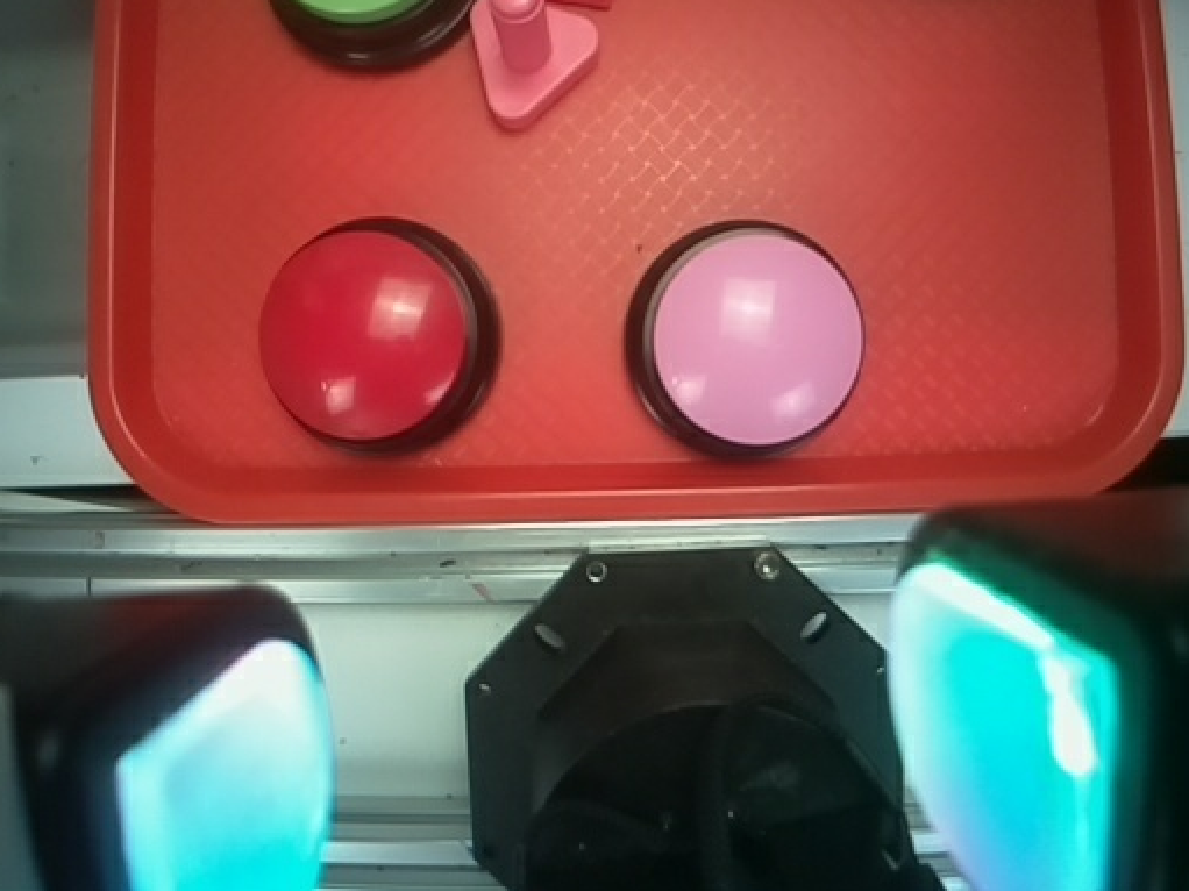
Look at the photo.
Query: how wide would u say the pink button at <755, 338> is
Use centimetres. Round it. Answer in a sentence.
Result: A grasp on the pink button at <755, 338> requires a jaw opening of about 7 cm.
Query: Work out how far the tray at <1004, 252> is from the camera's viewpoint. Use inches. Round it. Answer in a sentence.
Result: Looking through the camera, the tray at <1004, 252> is about 12 in away.
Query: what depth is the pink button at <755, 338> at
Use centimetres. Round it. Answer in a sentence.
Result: Looking through the camera, the pink button at <755, 338> is about 26 cm away.
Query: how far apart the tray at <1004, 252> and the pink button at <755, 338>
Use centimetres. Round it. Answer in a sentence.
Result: The direct distance between the tray at <1004, 252> and the pink button at <755, 338> works out to 12 cm.
